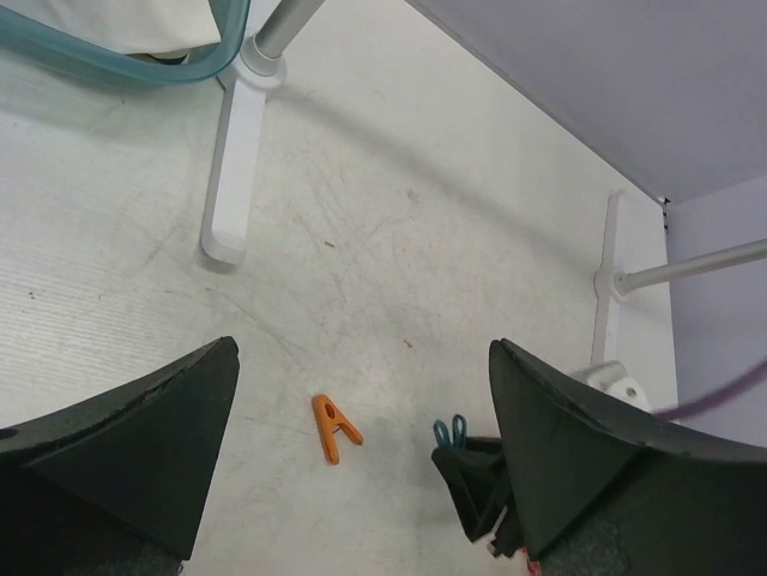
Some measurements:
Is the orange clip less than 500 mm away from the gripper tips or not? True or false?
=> True
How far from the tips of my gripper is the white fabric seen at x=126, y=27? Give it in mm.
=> 282
